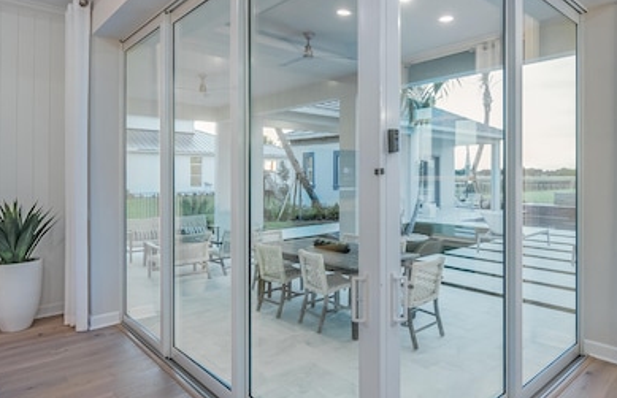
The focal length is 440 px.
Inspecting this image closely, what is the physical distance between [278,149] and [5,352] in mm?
2732

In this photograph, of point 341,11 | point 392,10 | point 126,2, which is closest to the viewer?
point 392,10

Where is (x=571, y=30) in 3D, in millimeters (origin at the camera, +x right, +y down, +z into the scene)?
(1898, -1213, 2867)

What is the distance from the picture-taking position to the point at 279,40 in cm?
242

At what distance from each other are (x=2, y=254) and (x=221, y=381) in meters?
2.41

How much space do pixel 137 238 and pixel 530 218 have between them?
124 inches

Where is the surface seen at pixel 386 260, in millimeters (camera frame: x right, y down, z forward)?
(317, 245, 1705)

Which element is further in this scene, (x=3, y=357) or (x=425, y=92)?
(x=3, y=357)

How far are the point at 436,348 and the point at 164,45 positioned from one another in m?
2.78

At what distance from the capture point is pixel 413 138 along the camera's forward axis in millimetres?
1988

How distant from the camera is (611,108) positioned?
2782 mm

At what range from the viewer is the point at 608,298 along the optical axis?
111 inches

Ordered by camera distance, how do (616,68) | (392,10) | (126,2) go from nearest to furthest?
(392,10), (616,68), (126,2)

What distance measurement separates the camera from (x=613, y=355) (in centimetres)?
279

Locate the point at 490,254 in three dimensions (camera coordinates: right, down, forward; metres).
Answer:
(1.05, 0.32, 2.36)

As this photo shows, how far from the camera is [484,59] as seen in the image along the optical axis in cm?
233

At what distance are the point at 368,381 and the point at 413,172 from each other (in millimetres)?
926

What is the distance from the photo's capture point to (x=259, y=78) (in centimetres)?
248

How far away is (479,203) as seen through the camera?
2.36m

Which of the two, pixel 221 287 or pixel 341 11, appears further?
pixel 221 287

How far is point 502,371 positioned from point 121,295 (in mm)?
3354

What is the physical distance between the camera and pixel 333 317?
212 centimetres

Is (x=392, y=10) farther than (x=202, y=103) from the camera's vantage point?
No
